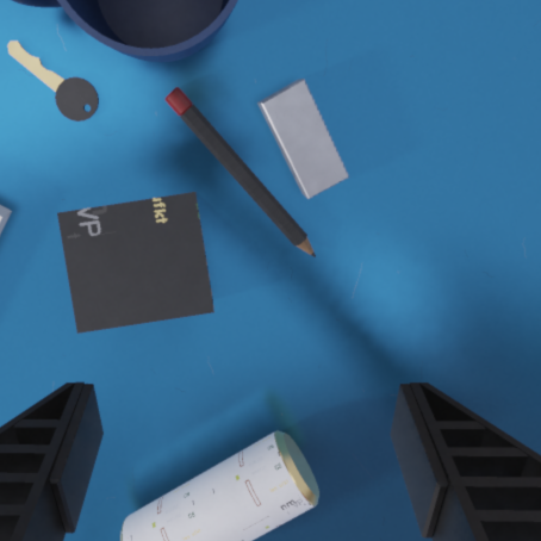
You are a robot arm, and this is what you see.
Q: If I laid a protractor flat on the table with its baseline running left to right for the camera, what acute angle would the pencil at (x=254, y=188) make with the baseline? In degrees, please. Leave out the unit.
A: 50
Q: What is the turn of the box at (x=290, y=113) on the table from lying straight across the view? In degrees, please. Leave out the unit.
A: 63
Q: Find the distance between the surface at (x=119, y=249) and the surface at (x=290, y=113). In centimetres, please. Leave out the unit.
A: 12.8
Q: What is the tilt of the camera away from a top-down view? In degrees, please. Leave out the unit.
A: 20
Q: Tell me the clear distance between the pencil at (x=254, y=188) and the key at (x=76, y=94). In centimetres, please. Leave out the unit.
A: 3.8
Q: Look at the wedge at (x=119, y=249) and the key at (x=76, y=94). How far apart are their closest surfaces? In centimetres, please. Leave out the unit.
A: 5.0
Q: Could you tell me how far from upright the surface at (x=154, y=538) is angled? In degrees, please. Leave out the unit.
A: 41
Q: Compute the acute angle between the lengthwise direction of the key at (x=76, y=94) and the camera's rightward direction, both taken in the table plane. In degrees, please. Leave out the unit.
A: 51
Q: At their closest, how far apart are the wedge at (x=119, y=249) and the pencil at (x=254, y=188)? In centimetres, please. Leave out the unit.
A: 2.3
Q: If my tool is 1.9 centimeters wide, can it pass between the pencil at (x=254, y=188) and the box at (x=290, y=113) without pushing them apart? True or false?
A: false
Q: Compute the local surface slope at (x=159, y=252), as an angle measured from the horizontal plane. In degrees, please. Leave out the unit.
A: 16
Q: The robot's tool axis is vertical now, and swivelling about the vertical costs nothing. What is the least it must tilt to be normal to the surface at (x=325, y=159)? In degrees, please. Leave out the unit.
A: 0
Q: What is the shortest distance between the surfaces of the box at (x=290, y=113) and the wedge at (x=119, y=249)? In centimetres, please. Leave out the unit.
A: 5.7
